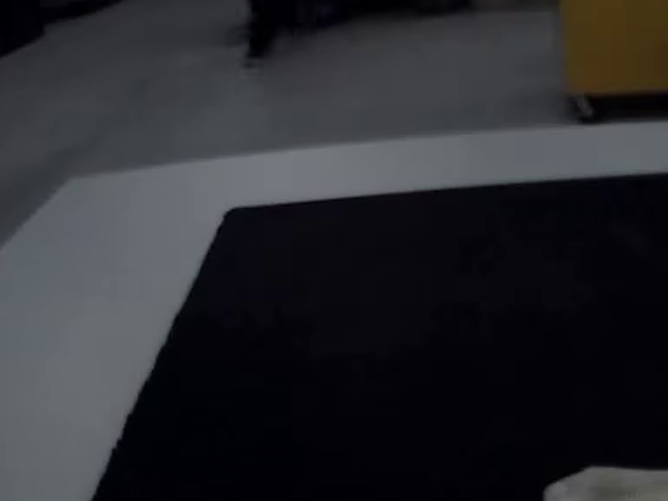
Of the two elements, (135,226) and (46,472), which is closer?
(46,472)

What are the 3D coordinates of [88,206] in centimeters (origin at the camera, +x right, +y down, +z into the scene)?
(-26.5, -4.9, 101.1)

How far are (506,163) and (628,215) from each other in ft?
0.703

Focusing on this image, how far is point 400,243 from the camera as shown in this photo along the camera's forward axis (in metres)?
0.784

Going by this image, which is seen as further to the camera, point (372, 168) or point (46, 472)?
point (372, 168)

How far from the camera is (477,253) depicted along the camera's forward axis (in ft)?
2.436

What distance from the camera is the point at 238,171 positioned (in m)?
1.061

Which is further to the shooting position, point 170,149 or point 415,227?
point 170,149

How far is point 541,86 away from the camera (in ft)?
14.476

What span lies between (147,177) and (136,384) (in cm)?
51.3

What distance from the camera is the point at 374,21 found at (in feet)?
21.602

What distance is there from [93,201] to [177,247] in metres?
0.221

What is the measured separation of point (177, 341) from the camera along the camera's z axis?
26.17 inches

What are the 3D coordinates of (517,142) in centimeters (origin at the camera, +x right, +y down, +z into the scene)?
(20.2, -12.1, 104.5)

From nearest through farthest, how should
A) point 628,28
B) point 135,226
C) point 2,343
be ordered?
point 2,343 → point 135,226 → point 628,28

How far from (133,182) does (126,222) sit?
0.153 meters

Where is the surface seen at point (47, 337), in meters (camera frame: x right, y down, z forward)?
(-0.217, 0.064, 0.701)

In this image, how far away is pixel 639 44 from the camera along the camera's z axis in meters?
3.803

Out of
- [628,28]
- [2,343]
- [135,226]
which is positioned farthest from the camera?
[628,28]

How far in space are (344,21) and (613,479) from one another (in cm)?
639.3

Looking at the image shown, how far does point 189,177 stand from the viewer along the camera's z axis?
1.066 m

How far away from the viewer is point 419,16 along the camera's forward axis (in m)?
6.561

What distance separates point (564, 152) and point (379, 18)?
5.843 meters
